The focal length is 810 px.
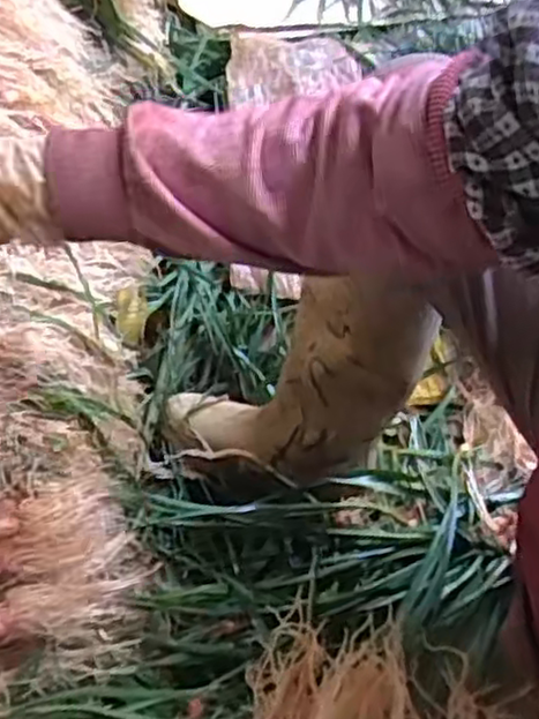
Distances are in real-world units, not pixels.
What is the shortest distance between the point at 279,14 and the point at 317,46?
397mm

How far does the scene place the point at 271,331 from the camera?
0.93 m

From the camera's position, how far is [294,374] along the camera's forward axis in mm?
761

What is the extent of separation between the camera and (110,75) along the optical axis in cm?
93.7

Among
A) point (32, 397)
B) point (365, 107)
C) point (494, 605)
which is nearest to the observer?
point (365, 107)

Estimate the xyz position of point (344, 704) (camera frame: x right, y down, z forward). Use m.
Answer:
(0.028, 0.130, 0.317)

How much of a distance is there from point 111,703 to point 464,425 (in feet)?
1.63

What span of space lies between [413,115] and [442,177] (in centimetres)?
3.1

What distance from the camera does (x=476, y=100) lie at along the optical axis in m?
0.32

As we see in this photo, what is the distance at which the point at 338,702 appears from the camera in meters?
0.32

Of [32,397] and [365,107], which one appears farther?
[32,397]

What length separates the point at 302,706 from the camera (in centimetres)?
32.5

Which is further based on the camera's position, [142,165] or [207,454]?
[207,454]

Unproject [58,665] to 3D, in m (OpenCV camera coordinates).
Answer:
(-0.132, 0.190, 0.524)

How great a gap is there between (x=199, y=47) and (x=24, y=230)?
2.570 feet

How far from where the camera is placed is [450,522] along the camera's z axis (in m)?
0.78

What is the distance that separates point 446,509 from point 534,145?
21.84 inches

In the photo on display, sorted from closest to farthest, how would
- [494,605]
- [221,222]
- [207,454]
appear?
[221,222], [494,605], [207,454]

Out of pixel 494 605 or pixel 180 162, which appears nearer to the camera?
pixel 180 162

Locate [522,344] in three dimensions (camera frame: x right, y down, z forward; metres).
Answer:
(0.173, -0.011, 0.550)

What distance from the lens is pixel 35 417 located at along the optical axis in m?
0.62

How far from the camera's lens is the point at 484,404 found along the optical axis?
89.3 cm

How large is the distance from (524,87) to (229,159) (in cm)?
16.2
